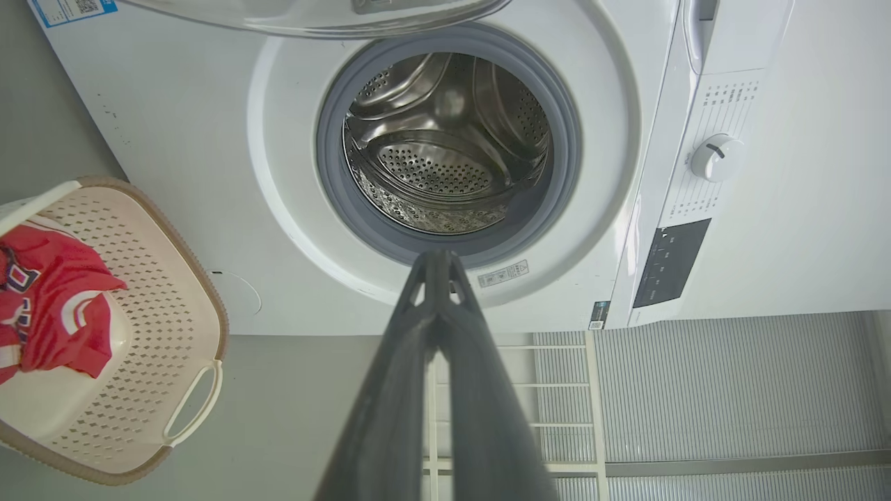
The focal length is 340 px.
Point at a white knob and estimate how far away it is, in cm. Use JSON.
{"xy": [719, 154], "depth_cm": 39.1}
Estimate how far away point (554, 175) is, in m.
0.448
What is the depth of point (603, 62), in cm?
36.6
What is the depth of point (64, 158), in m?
0.412
